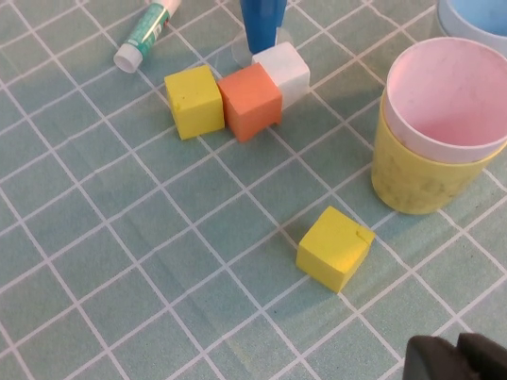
Is the pink cup at (457, 96)'s pixel x-coordinate greater than half the image width? Answer in JSON.
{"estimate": "yes"}
To drag a cursor across this photo from the yellow cup at (414, 184) to the light blue cup at (497, 24), which way would you move the mouse, left or right? Answer in JSON.
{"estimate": "right"}
With scissors working up from the picture's bottom, which of the orange cube at (251, 96) or the yellow cup at (414, 184) do they reach first? Answer in JSON.
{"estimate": "the yellow cup"}
If this photo were rotated 90 degrees clockwise, would the light blue cup at (497, 24) be below or above the orange cube at (251, 96)? Answer in JSON.
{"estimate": "below"}
If the robot was trying to centre the pink cup at (457, 96), did its aim overshoot to the left? Answer in JSON.
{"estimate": "yes"}
